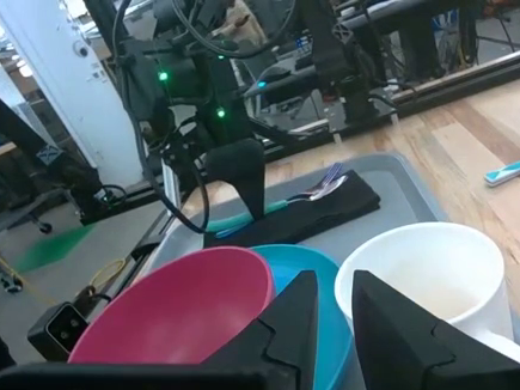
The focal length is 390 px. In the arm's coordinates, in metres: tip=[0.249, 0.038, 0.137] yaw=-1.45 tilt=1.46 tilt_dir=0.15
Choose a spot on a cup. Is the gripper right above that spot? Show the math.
Cup: pixel (434, 259)
Where the gripper would land: below the picture
Error right in the picture: about 0.050 m
Error up in the picture: about 0.111 m
Picture right, in the arm's axes = (cos(yaw), sin(yaw)) = (cos(-1.45), sin(-1.45)) = (0.121, -0.993)
Picture up, in the arm's axes = (-sin(yaw), cos(yaw)) = (0.993, 0.121)
Move = error right * picture right + error up * picture up = 0.050 * (0.121, -0.993) + 0.111 * (0.993, 0.121) = (0.116, -0.036) m
Goal = tip + move = (0.249, 0.038) + (0.116, -0.036) = (0.365, 0.002) m
Distance to move = sqrt(0.116^2 + (-0.036)^2) = 0.121 m
Lined up (within 0.02 m)? 0.121 >= 0.02, so no
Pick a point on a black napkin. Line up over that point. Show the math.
Black napkin: pixel (301, 220)
Where the gripper would land: below the picture
Error right in the picture: about -0.054 m
Error up in the picture: about 0.338 m
Picture right, in the arm's axes = (cos(yaw), sin(yaw)) = (cos(-1.45), sin(-1.45)) = (0.121, -0.993)
Picture up, in the arm's axes = (-sin(yaw), cos(yaw)) = (0.993, 0.121)
Move = error right * picture right + error up * picture up = -0.054 * (0.121, -0.993) + 0.338 * (0.993, 0.121) = (0.329, 0.095) m
Goal = tip + move = (0.249, 0.038) + (0.329, 0.095) = (0.578, 0.133) m
Distance to move = sqrt(0.329^2 + 0.095^2) = 0.342 m
Lined up before moving (within 0.02 m)? 0.342 >= 0.02, so no
